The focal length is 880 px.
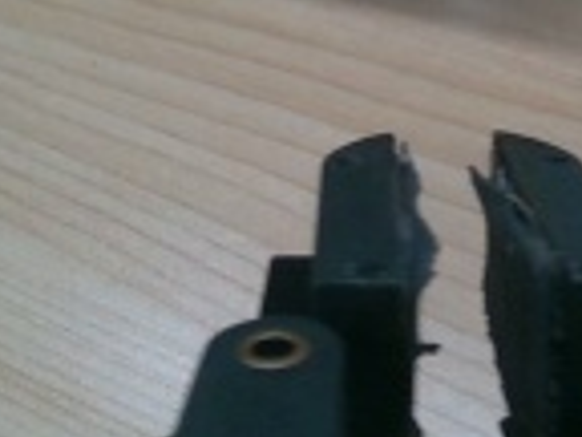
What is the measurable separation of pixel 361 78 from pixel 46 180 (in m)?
0.077

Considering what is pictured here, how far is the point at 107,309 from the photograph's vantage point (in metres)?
0.181

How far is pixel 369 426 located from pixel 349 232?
18mm

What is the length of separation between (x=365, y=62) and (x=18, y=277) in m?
0.091

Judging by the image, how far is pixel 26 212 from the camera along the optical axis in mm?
203

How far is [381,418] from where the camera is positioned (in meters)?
0.078

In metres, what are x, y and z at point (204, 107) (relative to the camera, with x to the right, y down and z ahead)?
(-0.020, -0.027, 0.211)

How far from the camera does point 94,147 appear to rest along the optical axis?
0.212 m

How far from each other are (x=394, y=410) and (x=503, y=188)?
29 millimetres

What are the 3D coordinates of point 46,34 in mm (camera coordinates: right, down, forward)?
(-67, -51, 246)

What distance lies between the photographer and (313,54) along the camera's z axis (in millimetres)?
214

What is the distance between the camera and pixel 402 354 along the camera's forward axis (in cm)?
7.6

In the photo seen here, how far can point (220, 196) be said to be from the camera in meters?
0.193

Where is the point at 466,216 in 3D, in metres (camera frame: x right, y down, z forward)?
(0.035, -0.001, 0.173)

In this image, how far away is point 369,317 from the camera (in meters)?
0.075

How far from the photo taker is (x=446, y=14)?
0.698 ft
